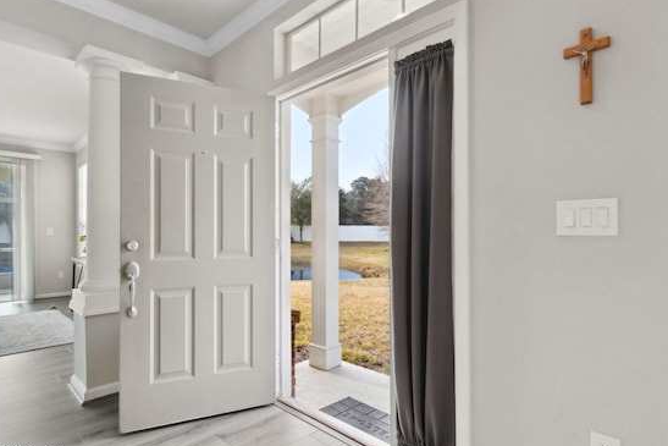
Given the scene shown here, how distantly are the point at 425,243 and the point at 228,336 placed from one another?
1.37 meters

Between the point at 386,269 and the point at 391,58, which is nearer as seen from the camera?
the point at 391,58

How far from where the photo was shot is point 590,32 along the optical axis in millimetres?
1309

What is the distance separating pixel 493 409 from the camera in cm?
157

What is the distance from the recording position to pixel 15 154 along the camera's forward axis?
236 inches

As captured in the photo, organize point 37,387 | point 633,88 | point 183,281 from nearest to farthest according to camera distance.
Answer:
1. point 633,88
2. point 183,281
3. point 37,387

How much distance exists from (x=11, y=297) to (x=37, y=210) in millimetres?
1459

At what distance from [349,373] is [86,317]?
2.12 metres

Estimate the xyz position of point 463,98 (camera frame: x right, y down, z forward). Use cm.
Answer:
(54, -52, 162)

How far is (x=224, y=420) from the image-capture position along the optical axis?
7.53ft

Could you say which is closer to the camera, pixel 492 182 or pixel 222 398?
pixel 492 182

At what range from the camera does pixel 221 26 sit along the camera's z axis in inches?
112

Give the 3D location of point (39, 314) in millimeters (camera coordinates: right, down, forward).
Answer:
(-3978, 1236, 5061)

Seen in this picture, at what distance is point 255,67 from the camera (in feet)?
8.85

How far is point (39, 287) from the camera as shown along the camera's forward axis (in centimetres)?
634

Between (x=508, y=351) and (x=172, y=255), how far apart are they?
1.80m

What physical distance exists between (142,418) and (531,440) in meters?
1.95

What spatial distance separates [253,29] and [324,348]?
8.74 feet

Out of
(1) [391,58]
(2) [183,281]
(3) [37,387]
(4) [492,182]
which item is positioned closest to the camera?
(4) [492,182]

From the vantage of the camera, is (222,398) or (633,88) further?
(222,398)

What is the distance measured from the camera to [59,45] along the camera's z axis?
2416 millimetres

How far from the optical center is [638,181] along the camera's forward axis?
123 centimetres

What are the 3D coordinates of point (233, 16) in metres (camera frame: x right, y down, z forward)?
(-0.73, -1.49, 2.72)
